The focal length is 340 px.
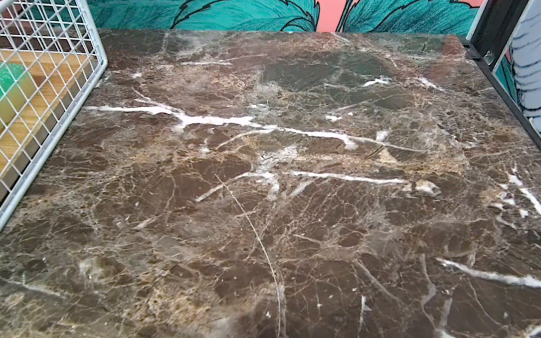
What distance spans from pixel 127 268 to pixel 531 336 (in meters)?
0.222

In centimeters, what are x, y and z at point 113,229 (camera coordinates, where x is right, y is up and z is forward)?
(-9.6, -3.6, 21.0)

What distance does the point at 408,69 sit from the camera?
0.336m

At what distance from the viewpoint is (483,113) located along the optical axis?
29.0cm

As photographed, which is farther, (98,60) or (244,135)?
(98,60)

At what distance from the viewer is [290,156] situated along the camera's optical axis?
254mm

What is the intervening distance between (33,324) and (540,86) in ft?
1.563

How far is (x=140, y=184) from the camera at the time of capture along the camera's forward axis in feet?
0.769

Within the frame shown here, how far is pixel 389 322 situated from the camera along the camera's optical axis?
0.551 ft

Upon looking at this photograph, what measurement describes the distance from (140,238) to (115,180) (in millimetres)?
53

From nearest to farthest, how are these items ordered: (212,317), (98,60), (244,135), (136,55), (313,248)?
1. (212,317)
2. (313,248)
3. (244,135)
4. (98,60)
5. (136,55)

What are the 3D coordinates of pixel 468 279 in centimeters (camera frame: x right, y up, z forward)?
(11.6, -6.1, 18.4)

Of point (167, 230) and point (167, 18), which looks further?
point (167, 18)

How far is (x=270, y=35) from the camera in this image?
1.242 ft

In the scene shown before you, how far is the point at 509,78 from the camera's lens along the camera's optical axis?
1.331 feet

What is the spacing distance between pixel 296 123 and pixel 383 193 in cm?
9.1

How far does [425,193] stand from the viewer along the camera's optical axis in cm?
22.9

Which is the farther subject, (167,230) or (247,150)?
(247,150)

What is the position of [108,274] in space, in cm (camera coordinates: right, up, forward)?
(-9.0, -5.6, 18.8)

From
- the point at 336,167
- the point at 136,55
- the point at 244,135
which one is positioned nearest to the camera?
the point at 336,167

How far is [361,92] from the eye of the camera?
0.310 meters

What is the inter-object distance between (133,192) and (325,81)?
19.2 cm

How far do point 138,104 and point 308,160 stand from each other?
5.97 inches
